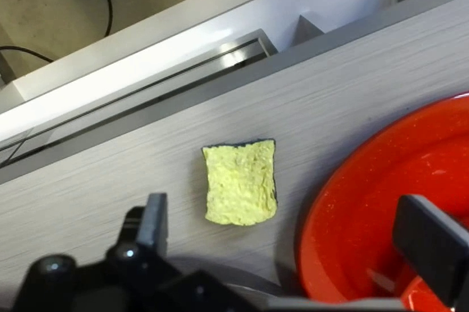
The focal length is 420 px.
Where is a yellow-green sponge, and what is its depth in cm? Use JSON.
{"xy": [241, 185], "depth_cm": 31.0}
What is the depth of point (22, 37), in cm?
116.6
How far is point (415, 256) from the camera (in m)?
0.146
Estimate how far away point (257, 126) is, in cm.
30.3
